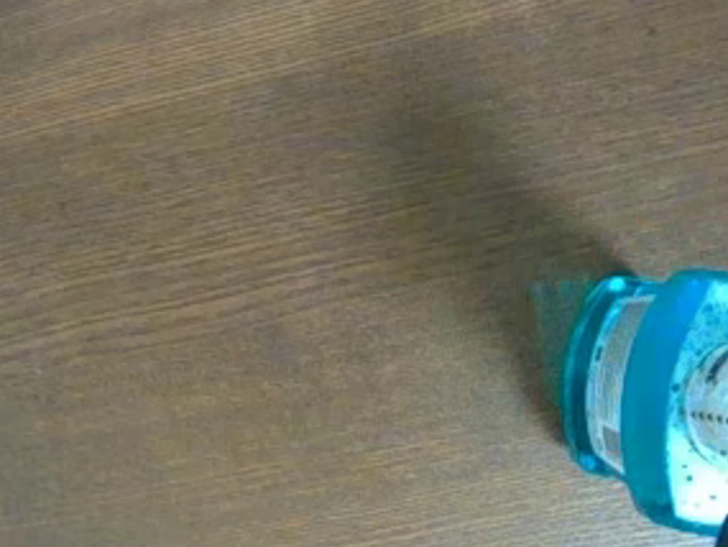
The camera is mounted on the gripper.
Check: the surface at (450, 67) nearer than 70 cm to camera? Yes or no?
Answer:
Yes
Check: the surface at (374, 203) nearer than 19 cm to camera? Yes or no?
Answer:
No
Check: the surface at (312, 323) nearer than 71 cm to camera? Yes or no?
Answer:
Yes
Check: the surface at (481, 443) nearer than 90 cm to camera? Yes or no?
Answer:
Yes
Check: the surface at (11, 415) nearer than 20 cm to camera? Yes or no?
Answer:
No
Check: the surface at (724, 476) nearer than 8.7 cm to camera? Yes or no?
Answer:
No
